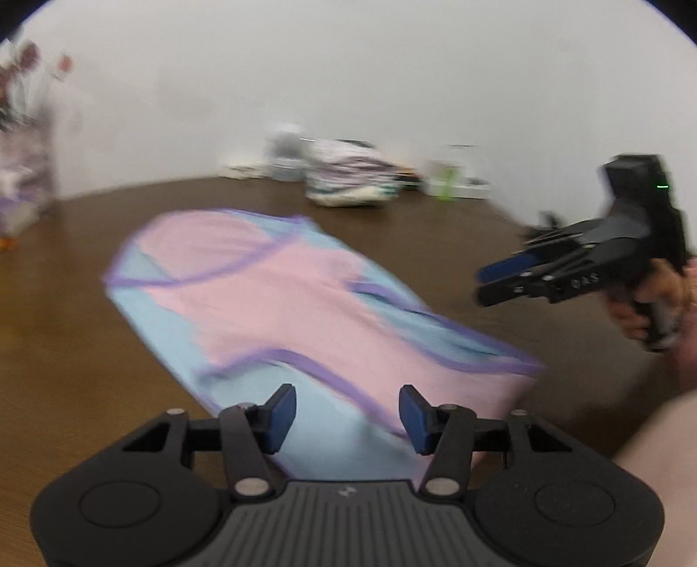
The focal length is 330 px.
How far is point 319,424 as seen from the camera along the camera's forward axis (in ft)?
0.718

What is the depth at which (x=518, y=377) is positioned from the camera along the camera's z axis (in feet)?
0.917

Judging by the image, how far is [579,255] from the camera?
0.634 ft

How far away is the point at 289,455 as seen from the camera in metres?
0.198

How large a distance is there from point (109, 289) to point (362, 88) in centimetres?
68.9

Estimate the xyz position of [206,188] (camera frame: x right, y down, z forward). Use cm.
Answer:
(-29.5, -26.5, 59.2)

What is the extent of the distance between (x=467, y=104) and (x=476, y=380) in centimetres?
80.7

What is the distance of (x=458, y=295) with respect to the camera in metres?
0.375

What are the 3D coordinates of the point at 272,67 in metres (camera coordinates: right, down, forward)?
(-0.169, -0.558, 0.557)

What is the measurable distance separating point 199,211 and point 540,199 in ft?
3.604

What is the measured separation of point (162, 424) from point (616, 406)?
1.311 ft

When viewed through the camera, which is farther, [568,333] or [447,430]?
[568,333]

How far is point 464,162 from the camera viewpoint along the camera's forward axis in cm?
82.5

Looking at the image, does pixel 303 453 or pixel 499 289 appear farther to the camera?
pixel 499 289

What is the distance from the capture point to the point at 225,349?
0.835 feet

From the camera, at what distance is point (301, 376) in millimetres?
248

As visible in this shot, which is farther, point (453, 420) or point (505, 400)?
point (505, 400)
